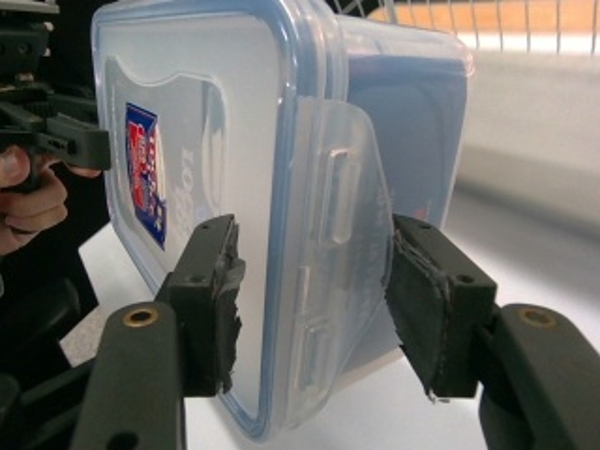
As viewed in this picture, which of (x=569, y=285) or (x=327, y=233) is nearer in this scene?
(x=327, y=233)

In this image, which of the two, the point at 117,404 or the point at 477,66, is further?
the point at 477,66

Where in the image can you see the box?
[255, 188]

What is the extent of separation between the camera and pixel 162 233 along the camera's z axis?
20.2cm

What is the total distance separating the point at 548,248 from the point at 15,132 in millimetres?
331

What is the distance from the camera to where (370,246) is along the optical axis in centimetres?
10.2

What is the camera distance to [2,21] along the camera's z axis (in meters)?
0.254

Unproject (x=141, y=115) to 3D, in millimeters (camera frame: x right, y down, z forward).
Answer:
(-77, -53, 193)

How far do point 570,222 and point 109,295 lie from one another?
16.81 inches

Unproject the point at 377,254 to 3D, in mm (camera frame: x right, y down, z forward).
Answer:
(20, 8, 107)

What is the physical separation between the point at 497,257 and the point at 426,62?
212mm

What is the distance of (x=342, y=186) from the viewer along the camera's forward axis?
0.090 meters

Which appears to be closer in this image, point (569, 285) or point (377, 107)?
point (377, 107)

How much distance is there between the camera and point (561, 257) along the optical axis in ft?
0.855

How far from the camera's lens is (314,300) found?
0.321 ft

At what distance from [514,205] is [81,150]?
283mm

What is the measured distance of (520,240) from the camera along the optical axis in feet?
0.919

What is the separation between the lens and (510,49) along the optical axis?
40.1 cm
